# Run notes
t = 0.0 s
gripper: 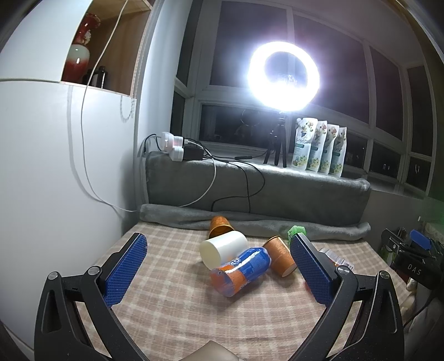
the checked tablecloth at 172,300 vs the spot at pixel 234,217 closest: The checked tablecloth at 172,300
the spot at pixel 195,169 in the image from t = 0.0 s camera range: 51 centimetres
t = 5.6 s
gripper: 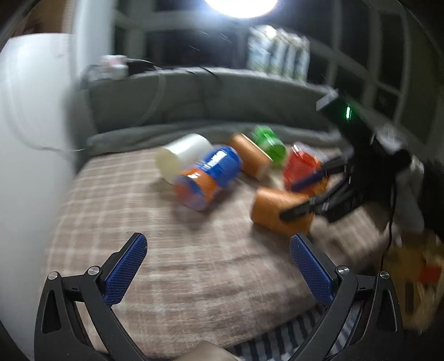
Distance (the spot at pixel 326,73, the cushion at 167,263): 180 centimetres
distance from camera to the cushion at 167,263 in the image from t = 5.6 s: 20 centimetres
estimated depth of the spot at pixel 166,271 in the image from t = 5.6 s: 19 centimetres
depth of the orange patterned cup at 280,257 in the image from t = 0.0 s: 34 centimetres
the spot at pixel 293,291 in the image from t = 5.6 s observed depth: 17 centimetres
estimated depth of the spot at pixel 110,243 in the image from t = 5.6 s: 20 centimetres
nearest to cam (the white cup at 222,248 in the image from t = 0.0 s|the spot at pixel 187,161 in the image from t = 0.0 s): The white cup at 222,248 in the image from t = 0.0 s
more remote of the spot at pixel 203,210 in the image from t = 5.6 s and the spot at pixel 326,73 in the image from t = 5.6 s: The spot at pixel 326,73 in the image from t = 5.6 s
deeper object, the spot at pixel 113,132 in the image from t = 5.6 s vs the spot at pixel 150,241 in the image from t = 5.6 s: The spot at pixel 113,132 in the image from t = 5.6 s
